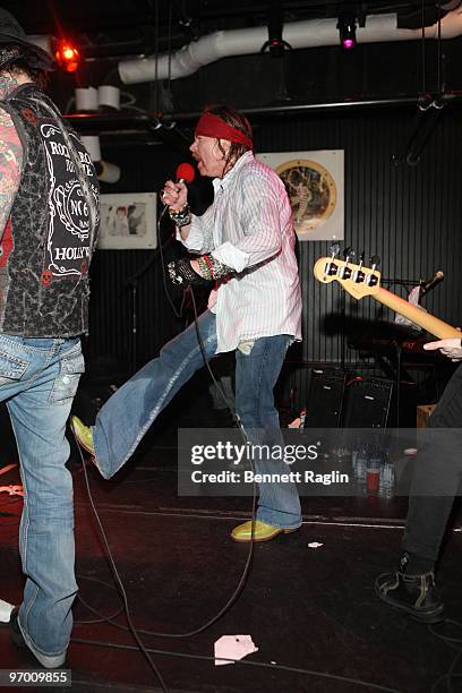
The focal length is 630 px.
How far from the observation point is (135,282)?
21.6 ft

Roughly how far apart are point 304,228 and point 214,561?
4158mm

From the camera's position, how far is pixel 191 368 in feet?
8.65

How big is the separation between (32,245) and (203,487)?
2417mm

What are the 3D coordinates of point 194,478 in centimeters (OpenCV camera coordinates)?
(-23, 82, 387)

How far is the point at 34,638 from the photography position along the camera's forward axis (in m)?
1.77

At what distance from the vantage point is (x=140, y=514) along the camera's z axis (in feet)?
10.3

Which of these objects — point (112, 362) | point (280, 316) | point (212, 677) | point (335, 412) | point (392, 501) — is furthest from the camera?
point (112, 362)

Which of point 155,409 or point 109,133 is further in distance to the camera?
point 109,133

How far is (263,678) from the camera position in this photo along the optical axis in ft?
5.78

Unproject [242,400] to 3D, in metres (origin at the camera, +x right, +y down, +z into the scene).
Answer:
(0.05, 0.23, 2.62)

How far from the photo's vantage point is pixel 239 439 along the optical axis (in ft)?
14.1

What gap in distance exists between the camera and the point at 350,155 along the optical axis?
600 cm

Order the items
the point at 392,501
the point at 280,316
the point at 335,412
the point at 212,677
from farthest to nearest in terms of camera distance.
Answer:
the point at 335,412 > the point at 392,501 > the point at 280,316 > the point at 212,677

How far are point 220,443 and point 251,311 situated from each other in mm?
2080

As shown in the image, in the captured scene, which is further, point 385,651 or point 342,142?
point 342,142

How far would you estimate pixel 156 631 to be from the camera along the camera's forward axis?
2.01 metres

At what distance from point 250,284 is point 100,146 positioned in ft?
14.7

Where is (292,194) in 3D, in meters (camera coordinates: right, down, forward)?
(0.60, -1.49, 6.11)

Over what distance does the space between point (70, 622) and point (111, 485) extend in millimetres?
1909

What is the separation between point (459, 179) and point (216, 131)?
389 cm

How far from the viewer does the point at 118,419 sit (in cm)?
254
